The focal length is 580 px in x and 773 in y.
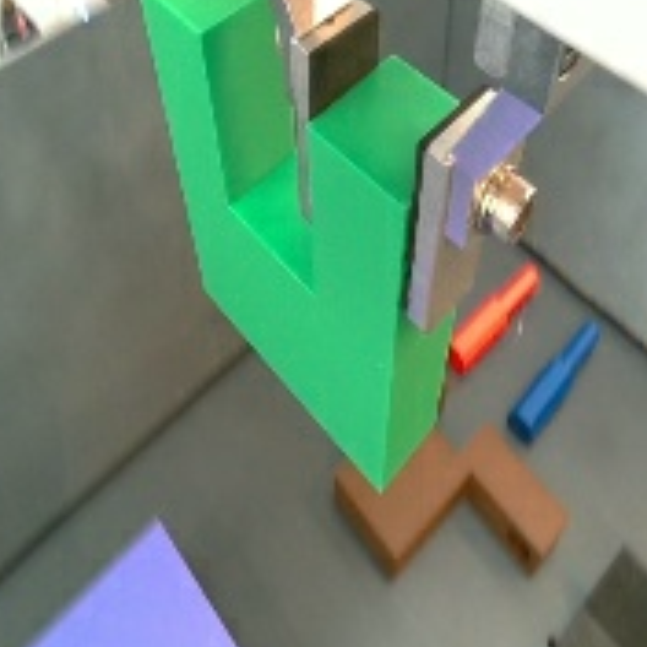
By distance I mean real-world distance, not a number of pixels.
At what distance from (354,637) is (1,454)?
0.243m

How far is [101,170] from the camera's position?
1.312 feet

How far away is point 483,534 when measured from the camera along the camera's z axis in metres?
0.388

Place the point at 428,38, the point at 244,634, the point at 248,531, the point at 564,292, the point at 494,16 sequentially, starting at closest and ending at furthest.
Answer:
the point at 494,16 → the point at 244,634 → the point at 248,531 → the point at 564,292 → the point at 428,38

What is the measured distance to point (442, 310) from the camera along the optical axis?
0.474 feet

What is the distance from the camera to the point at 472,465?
14.97 inches

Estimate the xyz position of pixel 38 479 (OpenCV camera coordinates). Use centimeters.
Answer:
(-18.9, 7.8, 38.5)

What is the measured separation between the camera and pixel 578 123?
47.7 centimetres

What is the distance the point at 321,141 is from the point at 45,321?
12.09 inches

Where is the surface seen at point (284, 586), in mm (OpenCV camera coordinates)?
(-25, 130, 374)

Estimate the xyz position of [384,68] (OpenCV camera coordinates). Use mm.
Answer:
(16, -50, 153)

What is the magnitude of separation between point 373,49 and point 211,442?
316mm

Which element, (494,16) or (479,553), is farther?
(479,553)

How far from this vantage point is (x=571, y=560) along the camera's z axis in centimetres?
37.8

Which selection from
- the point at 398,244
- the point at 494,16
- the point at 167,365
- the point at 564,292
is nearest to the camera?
the point at 494,16

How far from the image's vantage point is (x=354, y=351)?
6.79 inches

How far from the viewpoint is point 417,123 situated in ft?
0.465

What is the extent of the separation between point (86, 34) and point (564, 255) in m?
0.394

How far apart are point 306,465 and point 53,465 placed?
0.172m

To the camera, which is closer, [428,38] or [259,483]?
[259,483]

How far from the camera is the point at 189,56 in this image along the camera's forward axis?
0.173 metres

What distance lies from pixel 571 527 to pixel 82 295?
14.05 inches

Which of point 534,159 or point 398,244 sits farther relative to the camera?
point 534,159
